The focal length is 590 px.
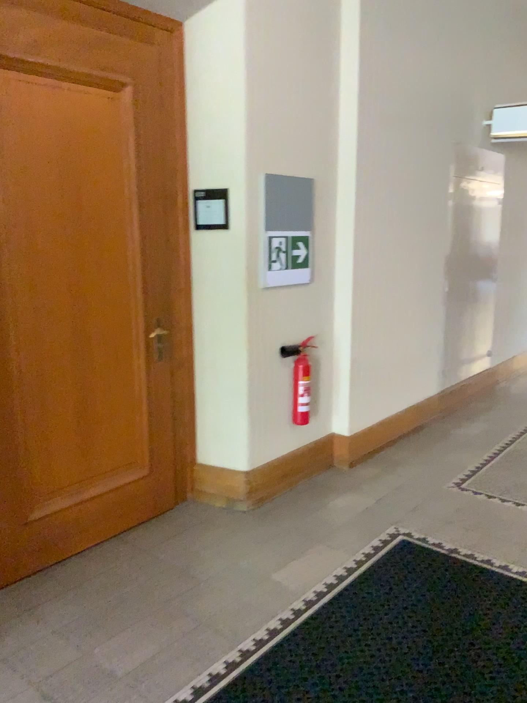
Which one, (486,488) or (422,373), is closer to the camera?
(486,488)

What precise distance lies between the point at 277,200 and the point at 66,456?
1.73 m

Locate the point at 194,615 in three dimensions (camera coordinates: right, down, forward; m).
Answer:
(-0.27, 1.09, 2.36)

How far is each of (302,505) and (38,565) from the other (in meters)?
1.40

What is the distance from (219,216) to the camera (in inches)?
119

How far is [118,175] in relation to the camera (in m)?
2.79

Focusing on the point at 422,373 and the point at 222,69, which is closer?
the point at 222,69

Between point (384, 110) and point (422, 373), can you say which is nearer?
point (384, 110)

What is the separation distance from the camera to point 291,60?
321cm

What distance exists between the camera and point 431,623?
2293 mm

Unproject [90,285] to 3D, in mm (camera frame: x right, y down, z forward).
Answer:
(-800, -271, 2734)

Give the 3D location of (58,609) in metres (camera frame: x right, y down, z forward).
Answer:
(-0.84, 1.08, 2.39)

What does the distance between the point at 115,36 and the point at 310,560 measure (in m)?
2.59

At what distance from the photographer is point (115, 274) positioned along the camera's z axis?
9.32 ft

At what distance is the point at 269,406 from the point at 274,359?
0.27 metres

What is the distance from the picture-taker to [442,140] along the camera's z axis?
15.0 feet

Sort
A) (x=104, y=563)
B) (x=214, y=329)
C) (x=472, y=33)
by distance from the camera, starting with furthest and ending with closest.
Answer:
(x=472, y=33) > (x=214, y=329) > (x=104, y=563)

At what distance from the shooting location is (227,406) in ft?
10.5

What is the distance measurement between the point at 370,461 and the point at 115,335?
1.97m

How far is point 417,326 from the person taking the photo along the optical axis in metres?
4.56

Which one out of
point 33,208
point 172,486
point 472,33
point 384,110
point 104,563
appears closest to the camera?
point 33,208

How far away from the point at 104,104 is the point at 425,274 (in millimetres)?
2803

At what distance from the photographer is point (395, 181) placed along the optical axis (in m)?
4.04
